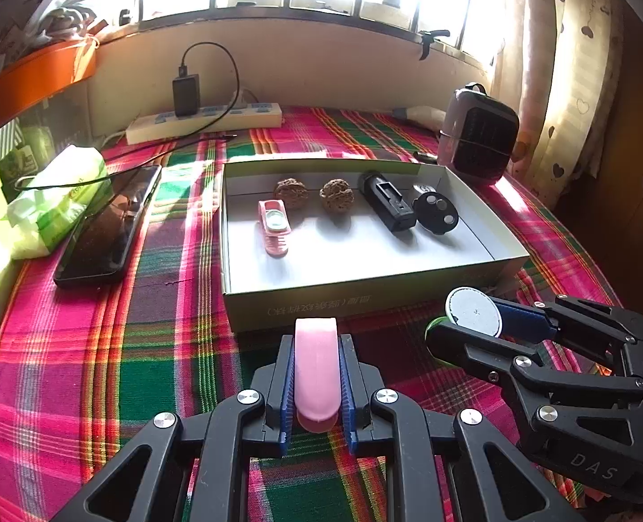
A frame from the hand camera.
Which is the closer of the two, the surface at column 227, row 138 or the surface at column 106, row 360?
surface at column 106, row 360
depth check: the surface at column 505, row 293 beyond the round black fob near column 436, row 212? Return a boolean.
False
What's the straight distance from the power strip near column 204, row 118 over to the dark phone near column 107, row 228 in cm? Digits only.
24.8
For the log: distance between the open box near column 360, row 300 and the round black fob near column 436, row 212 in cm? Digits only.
13.5
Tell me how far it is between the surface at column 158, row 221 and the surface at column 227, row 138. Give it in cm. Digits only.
19.1
